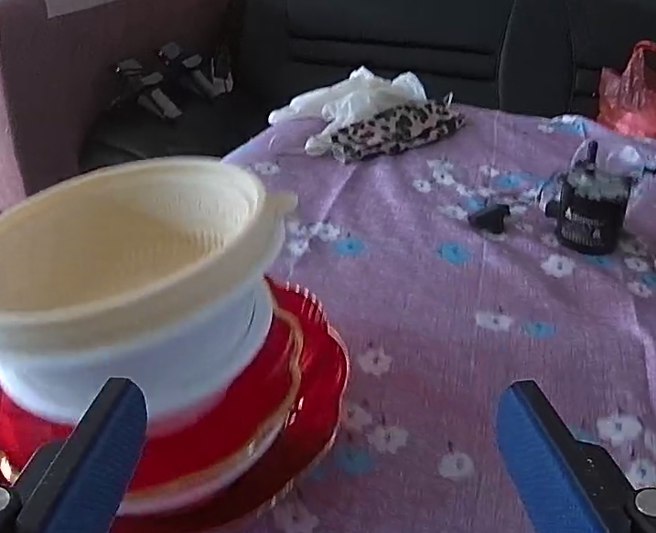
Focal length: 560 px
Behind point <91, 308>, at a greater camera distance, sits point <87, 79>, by 114 cm.
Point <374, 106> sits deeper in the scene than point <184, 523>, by 42 cm.
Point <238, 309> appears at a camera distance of 21 cm.
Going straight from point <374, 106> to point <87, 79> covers 100 cm.
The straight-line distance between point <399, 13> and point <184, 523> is 151 cm.
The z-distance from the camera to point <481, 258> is 44 cm.
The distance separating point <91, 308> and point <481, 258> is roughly 34 cm.
